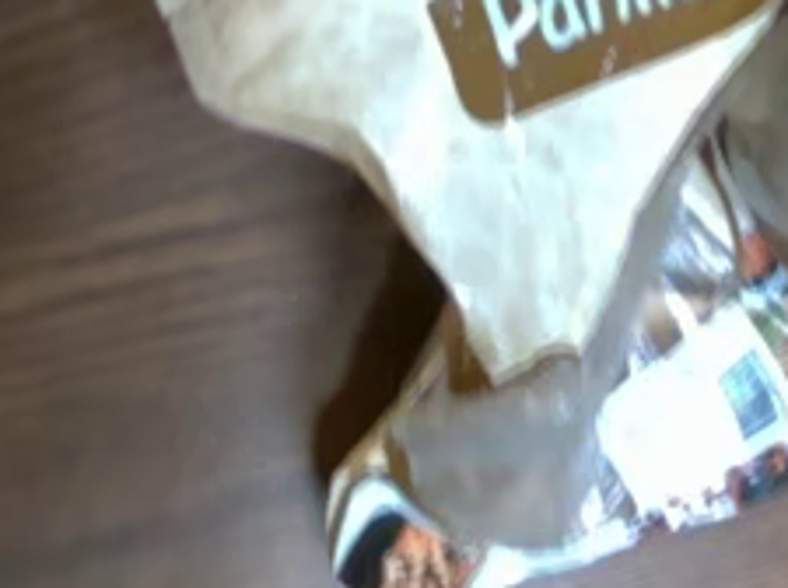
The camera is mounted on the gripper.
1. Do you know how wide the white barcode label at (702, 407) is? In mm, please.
48 mm.
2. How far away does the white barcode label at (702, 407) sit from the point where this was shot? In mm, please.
275 mm.
